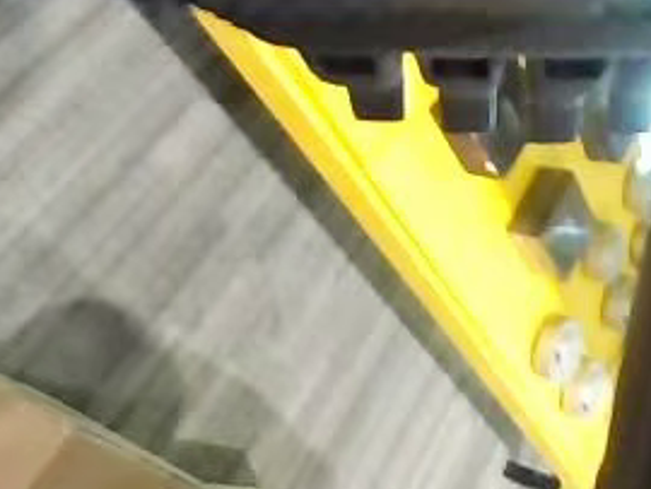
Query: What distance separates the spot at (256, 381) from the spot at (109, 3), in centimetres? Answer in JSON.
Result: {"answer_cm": 50.2}
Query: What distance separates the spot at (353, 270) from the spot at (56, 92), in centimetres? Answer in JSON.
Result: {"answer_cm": 48.0}
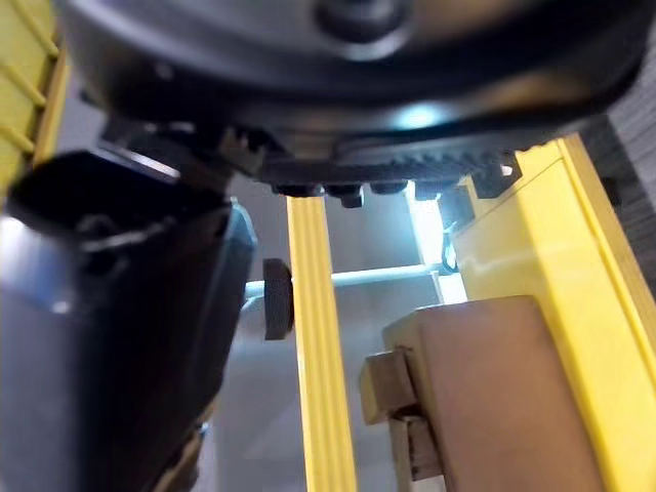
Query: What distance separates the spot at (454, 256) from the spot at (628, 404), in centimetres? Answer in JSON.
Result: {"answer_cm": 51.3}
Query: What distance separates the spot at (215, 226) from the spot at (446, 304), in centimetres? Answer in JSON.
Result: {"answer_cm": 61.0}
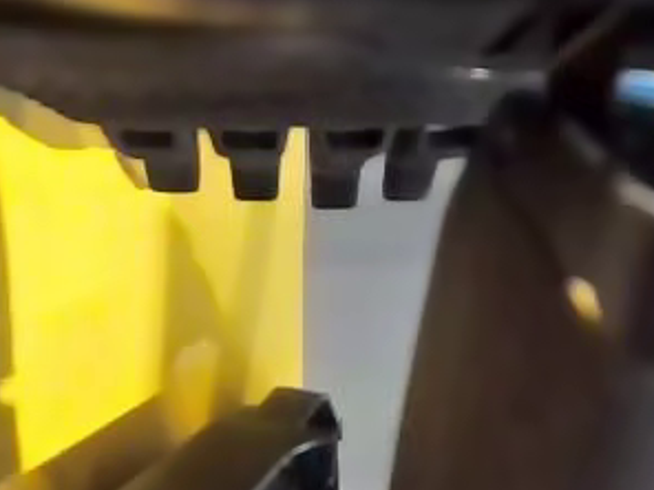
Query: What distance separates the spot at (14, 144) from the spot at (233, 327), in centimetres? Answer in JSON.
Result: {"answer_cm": 14.2}
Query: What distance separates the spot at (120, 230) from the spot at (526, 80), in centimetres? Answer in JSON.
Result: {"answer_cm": 14.7}
